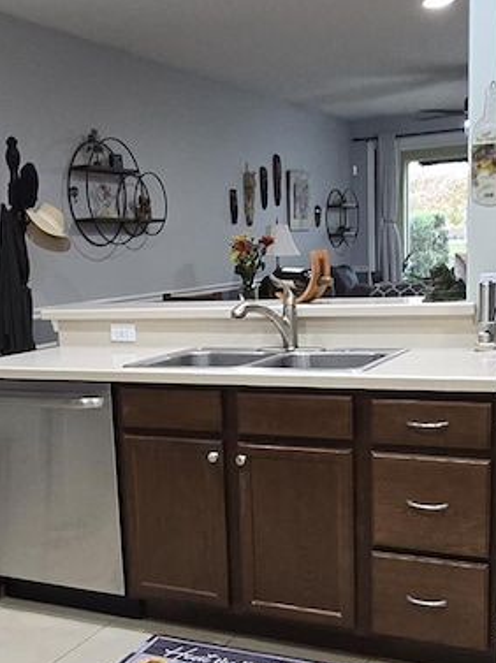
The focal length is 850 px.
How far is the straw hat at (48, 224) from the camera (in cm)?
455.5
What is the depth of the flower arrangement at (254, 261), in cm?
351.8
